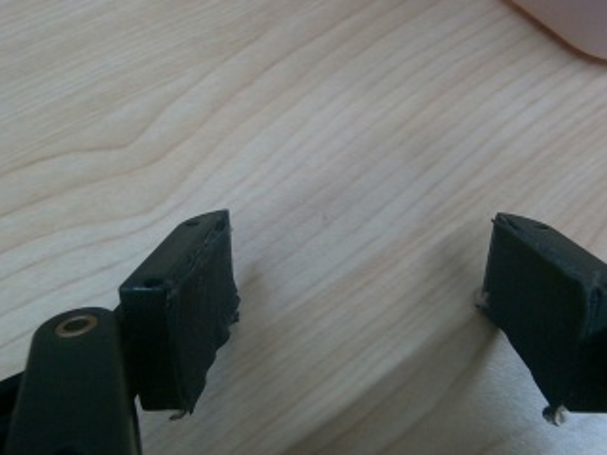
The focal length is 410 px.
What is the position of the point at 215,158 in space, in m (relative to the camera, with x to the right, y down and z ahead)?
(-0.031, -0.025, 0.148)

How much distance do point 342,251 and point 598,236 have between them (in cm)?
8.6

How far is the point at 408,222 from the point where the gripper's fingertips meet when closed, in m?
0.032

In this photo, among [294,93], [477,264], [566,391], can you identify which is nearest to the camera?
[566,391]

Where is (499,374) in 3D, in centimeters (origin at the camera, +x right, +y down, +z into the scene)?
(5.8, 4.4, 11.9)

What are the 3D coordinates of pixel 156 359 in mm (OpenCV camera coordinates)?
(-25, 23, 72)

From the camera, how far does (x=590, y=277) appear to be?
2.69 inches

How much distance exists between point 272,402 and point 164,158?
9.1 centimetres

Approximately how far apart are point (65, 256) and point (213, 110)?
71mm

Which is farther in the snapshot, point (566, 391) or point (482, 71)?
point (482, 71)

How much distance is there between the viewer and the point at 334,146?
147 mm

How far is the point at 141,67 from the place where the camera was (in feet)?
0.538

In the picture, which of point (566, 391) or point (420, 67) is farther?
point (420, 67)

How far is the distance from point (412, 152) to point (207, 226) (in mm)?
86

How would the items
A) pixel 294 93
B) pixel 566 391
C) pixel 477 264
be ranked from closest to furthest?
pixel 566 391, pixel 477 264, pixel 294 93

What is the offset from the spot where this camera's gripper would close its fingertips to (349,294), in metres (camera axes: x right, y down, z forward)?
(0.000, 0.014, 0.016)

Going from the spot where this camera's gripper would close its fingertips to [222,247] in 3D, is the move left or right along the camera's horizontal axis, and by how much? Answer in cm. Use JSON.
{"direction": "left", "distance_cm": 3.2}

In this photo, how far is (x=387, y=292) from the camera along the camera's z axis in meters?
0.129

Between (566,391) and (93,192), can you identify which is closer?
(566,391)

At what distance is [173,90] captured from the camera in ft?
0.522

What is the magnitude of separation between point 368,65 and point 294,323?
0.333 ft

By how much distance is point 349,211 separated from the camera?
0.139 m

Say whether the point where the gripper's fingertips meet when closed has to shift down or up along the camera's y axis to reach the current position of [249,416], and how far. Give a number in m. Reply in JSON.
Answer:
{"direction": "down", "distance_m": 0.047}

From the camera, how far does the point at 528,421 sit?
0.115 m

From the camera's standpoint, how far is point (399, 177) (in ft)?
0.466

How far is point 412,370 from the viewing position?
0.121 m
